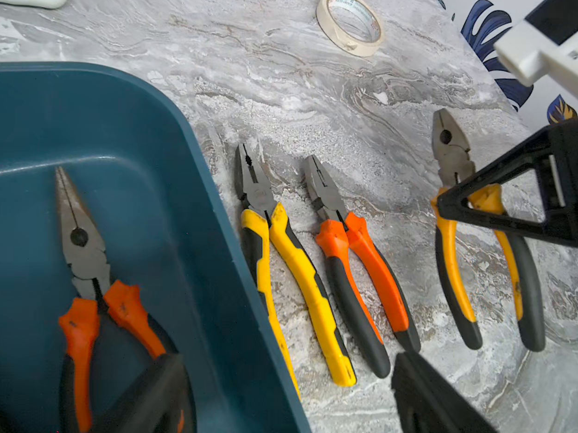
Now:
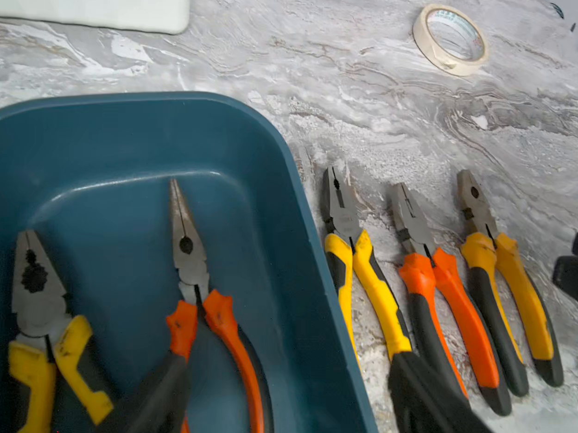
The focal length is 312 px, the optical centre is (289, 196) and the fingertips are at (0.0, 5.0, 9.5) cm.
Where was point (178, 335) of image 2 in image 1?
[75, 336]
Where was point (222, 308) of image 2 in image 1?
[127, 298]
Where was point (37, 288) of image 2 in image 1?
out of view
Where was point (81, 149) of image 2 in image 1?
out of view
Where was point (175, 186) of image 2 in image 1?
[61, 174]
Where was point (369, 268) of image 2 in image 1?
[285, 238]
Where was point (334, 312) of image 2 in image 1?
[247, 287]
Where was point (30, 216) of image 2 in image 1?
out of view
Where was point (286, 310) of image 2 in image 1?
[203, 291]
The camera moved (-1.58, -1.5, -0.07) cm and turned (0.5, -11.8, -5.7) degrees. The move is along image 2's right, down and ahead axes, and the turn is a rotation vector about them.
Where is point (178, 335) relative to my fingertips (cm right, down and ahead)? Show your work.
Match in image 1: (75, 336)
Lens distortion: small
With the camera's turn undone = (75, 336) rotated by (-0.5, 11.8, 5.7) degrees = (147, 307)
Disparity in x = 147 − 178 = -31 px
Pixels from centre = 147 − 289 = -142 px
Depth = (focal length × move right − pixels from centre × move ahead) / disparity = (312 × (-1.58) − (-142) × (-0.07)) / (-31) = (-492.96 − 9.94) / (-31) = -502.9 / (-31) = 16.2 cm
Right of the camera ≈ -5.8 cm
Down from the camera ≈ 6.8 cm
Offset = (right, down, depth) − fingertips = (-5.8, 6.8, 16.2) − (0.0, 5.0, 9.5) = (-5.8, 1.8, 6.7) cm
Between the fingers? no
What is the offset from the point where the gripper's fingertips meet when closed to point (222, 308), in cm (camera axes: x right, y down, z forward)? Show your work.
Match in image 1: (127, 298)
Lens distortion: small
With the camera's turn undone = (127, 298) rotated by (-0.5, 11.8, 5.7) degrees = (193, 280)
Disparity in x = 193 − 222 = -29 px
Pixels from centre = 193 − 289 = -96 px
Depth = (focal length × move right − pixels from centre × move ahead) / disparity = (312 × (-1.58) − (-96) × (-0.07)) / (-29) = (-492.96 − 6.72) / (-29) = -499.68 / (-29) = 17.2 cm
Right of the camera ≈ -3.7 cm
Down from the camera ≈ 5.8 cm
Offset = (right, down, depth) − fingertips = (-3.7, 5.8, 17.2) − (0.0, 5.0, 9.5) = (-3.7, 0.8, 7.7) cm
Between the fingers? no
